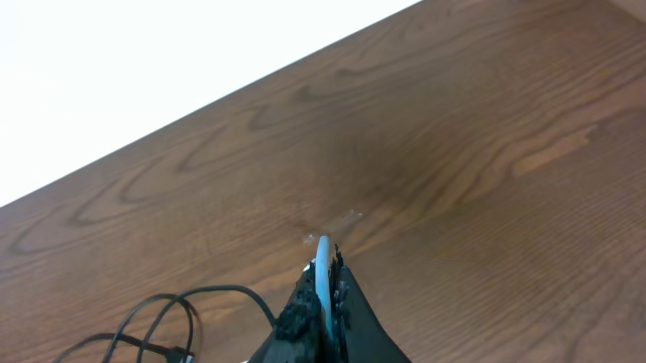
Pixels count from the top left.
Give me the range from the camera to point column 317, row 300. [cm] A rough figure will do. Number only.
7
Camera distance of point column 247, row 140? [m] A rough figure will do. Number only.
0.51
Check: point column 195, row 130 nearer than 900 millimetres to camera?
yes
